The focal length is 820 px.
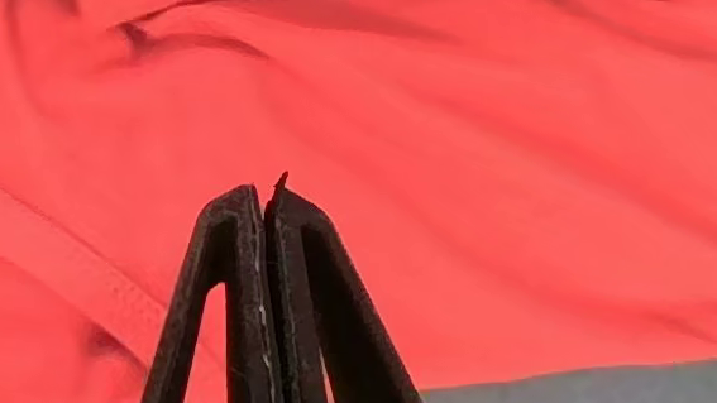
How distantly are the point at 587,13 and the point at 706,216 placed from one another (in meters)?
0.071

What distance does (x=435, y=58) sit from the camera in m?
0.214

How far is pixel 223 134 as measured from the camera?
20.2 cm

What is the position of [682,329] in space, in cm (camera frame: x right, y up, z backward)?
(9.4, -3.9, -27.0)

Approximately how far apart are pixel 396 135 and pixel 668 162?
8.2 centimetres

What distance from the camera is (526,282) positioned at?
0.242m

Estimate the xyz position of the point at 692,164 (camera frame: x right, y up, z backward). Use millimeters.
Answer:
(90, 10, -253)

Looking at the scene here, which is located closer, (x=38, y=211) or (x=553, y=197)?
(x=38, y=211)

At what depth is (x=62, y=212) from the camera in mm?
190

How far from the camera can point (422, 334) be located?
0.231m

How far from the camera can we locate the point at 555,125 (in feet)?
0.768

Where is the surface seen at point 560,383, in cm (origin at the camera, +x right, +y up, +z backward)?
(6.3, -5.9, -28.2)

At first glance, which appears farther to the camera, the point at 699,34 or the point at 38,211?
the point at 699,34

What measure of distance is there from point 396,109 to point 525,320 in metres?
0.074

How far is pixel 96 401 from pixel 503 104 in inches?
5.14

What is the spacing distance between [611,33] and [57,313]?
0.533 feet

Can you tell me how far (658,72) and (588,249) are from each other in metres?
0.051

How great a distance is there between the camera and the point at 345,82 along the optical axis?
0.207 metres

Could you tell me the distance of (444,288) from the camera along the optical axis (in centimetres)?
23.2

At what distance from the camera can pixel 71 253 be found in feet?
0.621
